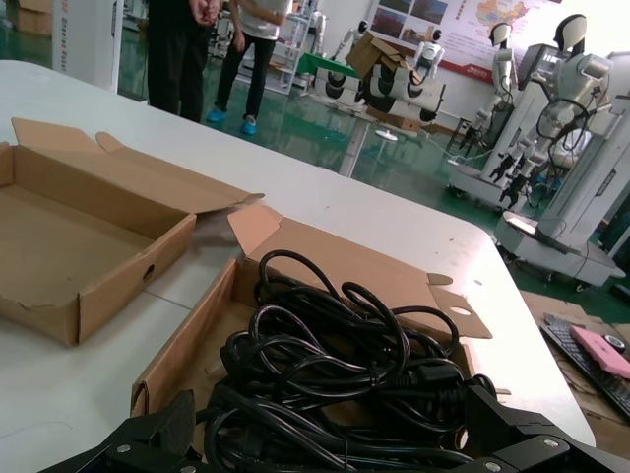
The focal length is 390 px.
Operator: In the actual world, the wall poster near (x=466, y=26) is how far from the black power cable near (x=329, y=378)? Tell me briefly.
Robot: roughly 519.6 cm
